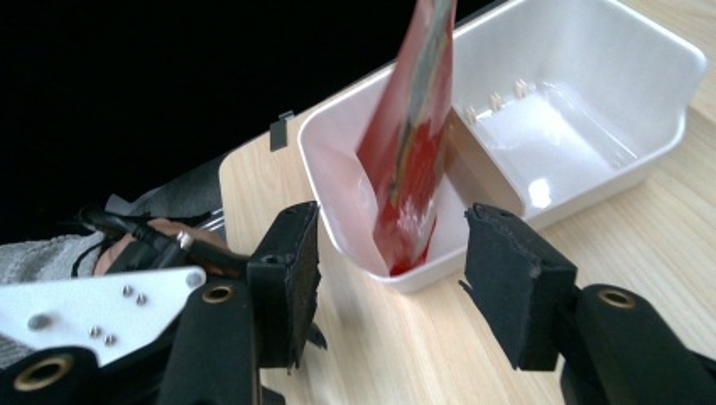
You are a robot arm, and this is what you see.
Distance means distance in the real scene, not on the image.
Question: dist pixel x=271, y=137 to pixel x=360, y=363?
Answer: 282 millimeters.

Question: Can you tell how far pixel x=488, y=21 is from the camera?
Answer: 280 millimeters.

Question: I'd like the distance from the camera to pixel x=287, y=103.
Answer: 1227 millimeters.

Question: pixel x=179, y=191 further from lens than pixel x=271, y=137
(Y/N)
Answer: Y.

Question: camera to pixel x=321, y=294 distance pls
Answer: 318 millimeters.

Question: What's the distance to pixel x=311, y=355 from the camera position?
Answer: 295 millimeters.

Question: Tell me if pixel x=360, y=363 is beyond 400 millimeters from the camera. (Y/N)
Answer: N.

